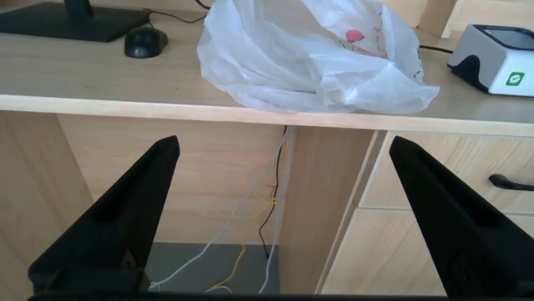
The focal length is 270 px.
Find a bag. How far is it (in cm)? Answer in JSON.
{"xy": [309, 54], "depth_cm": 20.9}
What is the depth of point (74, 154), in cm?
90.1
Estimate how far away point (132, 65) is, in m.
0.37
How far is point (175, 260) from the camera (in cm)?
109.0
